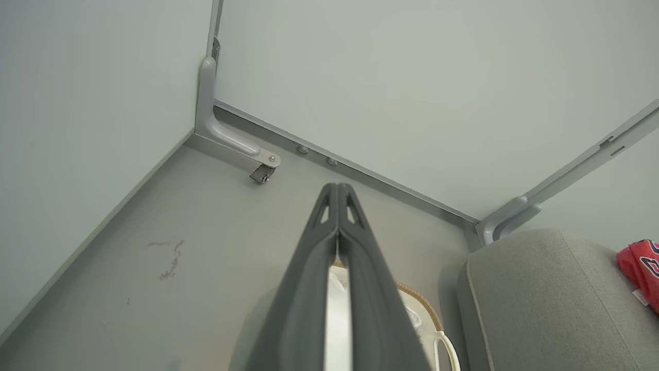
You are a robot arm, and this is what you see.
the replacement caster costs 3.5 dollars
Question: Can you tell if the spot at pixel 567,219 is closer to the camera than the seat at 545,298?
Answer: nope

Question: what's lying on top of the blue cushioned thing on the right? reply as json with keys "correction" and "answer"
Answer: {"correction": "the cushioned thing on the right is grey, not blue", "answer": "something red with dark and white markings"}

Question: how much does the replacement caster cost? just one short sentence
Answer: the replacement caster costs 3.5 dollars.

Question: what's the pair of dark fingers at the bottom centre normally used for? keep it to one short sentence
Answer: they're used for gripping and picking things up.

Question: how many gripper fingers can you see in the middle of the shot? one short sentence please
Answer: there are two gripper fingers.

